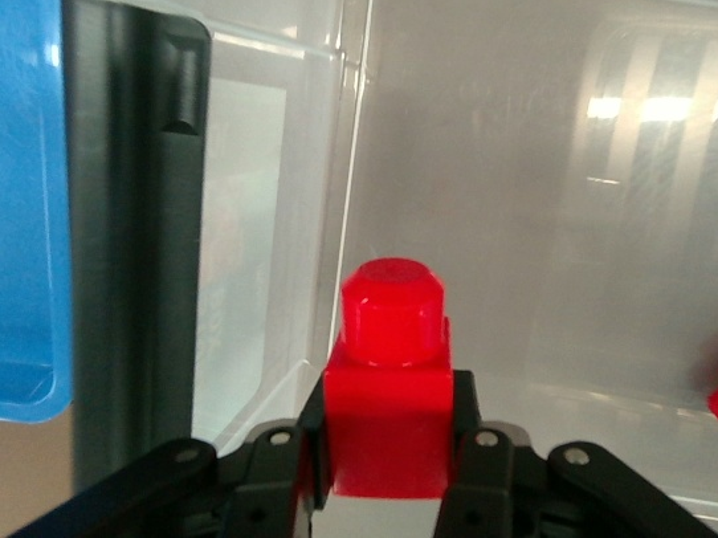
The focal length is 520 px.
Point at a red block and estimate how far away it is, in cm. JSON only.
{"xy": [391, 394], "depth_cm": 11.9}
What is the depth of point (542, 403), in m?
0.328
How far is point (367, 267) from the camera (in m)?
0.133
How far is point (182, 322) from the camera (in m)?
0.153
